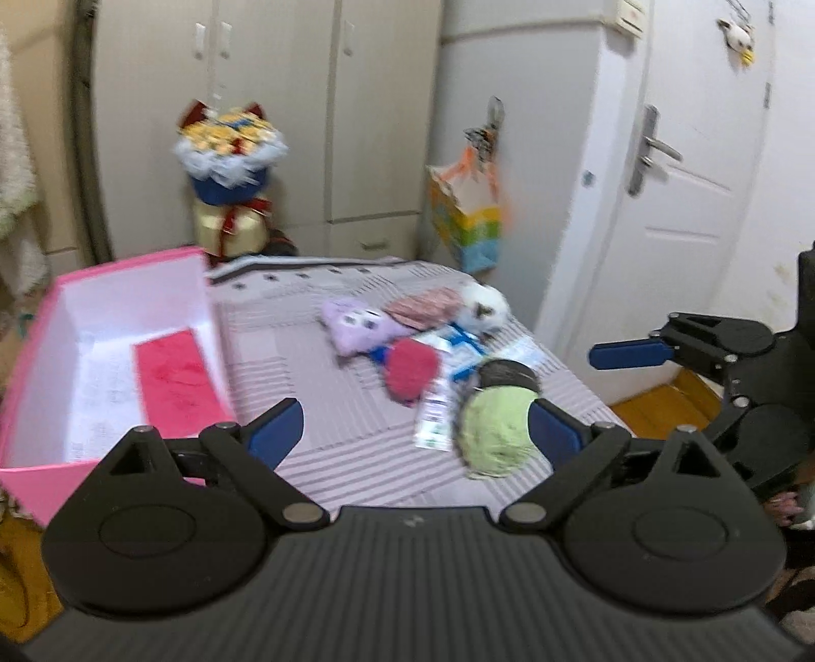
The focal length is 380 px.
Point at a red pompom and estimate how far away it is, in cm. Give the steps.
Location: (411, 364)
Endpoints: (397, 399), (421, 342)
Size in pixels = sqrt((421 - 397)^2 + (399 - 342)^2) = 62 px
Real size ≈ 6.3 cm
Depth = focal length * real size / size in pixels = 380 * 6.3 / 62 = 38.6 cm
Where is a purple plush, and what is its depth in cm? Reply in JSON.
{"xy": [357, 329], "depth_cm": 42.5}
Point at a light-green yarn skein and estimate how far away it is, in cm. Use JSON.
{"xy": [496, 444], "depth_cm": 30.1}
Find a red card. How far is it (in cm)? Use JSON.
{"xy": [179, 401], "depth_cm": 33.5}
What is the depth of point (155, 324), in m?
0.409
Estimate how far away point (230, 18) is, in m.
0.699
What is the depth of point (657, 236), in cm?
87.9
